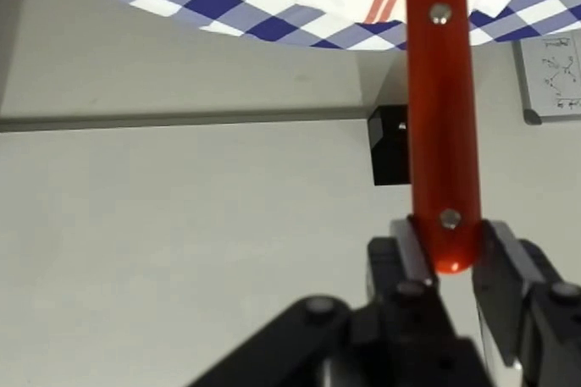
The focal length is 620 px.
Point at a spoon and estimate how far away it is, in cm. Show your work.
Position in the image: (441, 100)
Endpoints: (407, 82), (472, 79)
Size in pixels = sqrt((472 - 407)^2 + (82 - 79)^2) = 65 px
Physical size ≈ 1.7 cm
Depth = focal length * physical size / size in pixels = 620 * 1.7 / 65 = 16.2 cm
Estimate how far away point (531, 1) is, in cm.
63.9
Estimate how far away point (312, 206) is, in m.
1.303
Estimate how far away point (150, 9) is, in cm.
57.9
